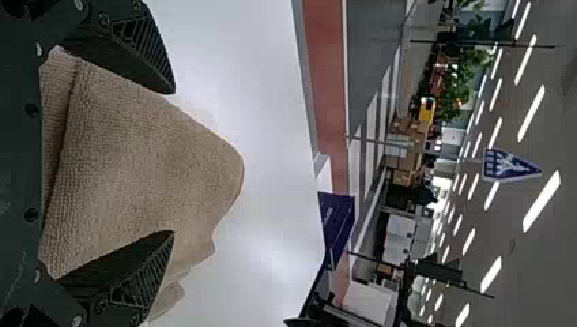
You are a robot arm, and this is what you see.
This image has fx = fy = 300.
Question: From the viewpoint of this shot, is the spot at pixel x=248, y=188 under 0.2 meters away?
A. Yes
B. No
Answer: B.

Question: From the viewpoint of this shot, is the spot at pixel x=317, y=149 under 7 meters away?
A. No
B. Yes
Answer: B.

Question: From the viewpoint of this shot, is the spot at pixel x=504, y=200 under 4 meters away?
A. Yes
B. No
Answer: B.

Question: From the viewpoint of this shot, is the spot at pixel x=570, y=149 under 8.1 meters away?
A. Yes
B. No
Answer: A.

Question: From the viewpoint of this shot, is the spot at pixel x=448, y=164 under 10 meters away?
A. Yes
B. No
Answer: A.

